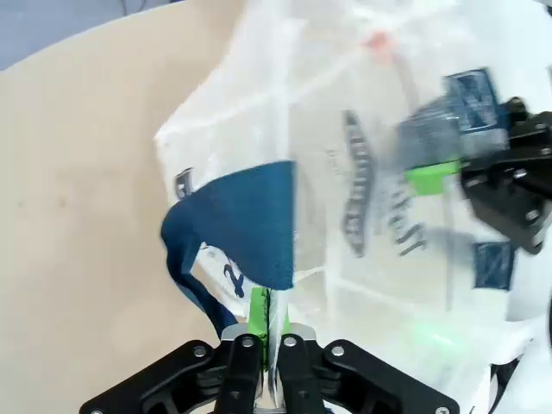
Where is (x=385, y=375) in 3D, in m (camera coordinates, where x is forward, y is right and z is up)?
(0.087, 0.033, -0.048)

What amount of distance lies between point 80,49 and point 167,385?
1.302ft

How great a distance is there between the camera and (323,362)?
0.325 ft

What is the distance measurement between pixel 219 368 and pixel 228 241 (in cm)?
6.6

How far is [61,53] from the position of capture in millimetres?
275

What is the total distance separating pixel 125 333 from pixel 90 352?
5.8cm

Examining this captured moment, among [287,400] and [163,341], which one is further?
[163,341]

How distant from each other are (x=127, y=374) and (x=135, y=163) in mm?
272

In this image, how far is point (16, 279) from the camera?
0.921 feet

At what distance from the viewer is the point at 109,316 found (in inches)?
13.08

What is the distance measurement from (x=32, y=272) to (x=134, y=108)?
9.37 inches

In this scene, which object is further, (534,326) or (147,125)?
(534,326)

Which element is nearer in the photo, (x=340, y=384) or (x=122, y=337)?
(x=340, y=384)

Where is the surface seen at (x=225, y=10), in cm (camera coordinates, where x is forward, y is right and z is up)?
(35.0, -7.7, 29.0)

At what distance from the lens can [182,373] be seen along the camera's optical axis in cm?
8.9

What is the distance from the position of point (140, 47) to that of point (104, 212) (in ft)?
0.682

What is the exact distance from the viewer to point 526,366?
49.4 cm

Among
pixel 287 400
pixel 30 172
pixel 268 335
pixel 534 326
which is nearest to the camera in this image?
pixel 287 400

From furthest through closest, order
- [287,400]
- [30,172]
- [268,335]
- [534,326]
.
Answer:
1. [534,326]
2. [30,172]
3. [268,335]
4. [287,400]

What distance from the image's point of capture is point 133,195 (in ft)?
1.102

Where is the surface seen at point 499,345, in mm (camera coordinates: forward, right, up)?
(560, 506, -283)

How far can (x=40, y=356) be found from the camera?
0.961 feet

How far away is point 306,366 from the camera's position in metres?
0.092
